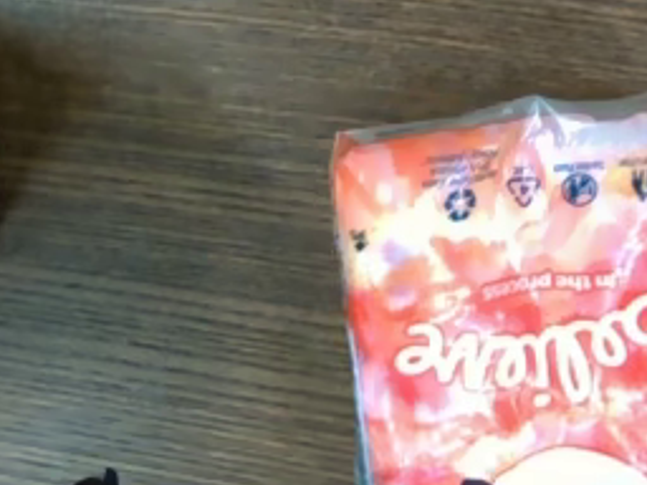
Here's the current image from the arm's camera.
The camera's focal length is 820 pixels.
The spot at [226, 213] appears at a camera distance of 5.6 inches.
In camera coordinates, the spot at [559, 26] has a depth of 5.1 inches.
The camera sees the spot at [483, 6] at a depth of 5.2 inches.
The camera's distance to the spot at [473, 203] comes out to 4.4 inches.
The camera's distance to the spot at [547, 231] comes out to 4.4 inches.
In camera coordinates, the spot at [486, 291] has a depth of 4.5 inches.
